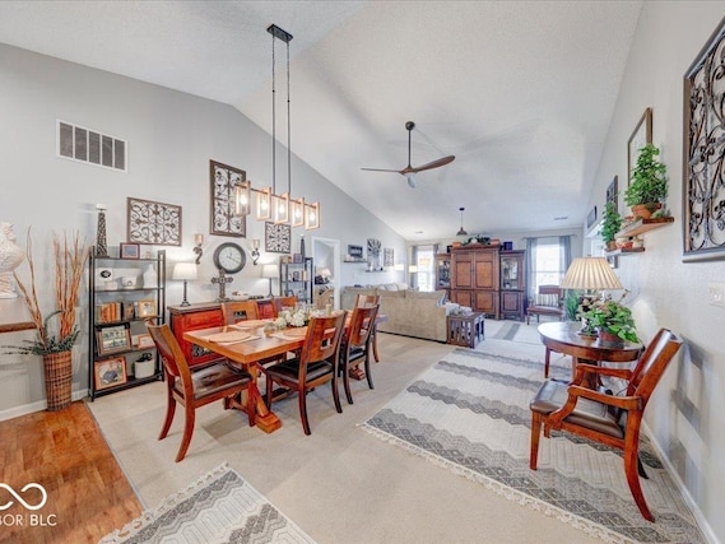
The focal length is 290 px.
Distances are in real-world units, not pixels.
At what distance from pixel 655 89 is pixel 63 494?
16.0ft

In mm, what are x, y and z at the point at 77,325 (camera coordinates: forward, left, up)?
(3047, 2996, -561)

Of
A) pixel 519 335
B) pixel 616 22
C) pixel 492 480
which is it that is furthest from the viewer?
pixel 519 335

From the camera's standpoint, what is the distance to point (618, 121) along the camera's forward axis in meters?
3.36

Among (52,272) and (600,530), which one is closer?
(600,530)

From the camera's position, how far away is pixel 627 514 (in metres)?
1.52

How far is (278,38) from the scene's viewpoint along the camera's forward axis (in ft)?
9.85

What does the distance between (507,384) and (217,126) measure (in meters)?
5.12

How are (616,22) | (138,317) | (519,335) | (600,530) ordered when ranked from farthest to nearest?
1. (519,335)
2. (138,317)
3. (616,22)
4. (600,530)

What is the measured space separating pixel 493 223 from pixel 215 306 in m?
6.78

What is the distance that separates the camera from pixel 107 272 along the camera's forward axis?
3.20 m

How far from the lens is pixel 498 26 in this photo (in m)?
2.77

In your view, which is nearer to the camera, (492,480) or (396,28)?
(492,480)

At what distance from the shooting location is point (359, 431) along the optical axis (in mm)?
2315

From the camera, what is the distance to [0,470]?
1904mm

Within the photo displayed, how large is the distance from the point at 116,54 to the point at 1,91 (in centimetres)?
100

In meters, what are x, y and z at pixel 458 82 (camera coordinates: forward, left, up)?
(3.47, -1.16, 2.30)

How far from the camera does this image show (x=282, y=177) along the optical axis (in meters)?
5.21

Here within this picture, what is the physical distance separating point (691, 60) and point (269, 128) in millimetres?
4808

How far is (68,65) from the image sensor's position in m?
2.95

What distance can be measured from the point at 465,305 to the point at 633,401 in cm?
646

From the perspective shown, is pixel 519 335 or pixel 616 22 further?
pixel 519 335

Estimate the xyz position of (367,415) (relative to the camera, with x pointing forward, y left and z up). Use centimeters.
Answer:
(255, -5, -127)
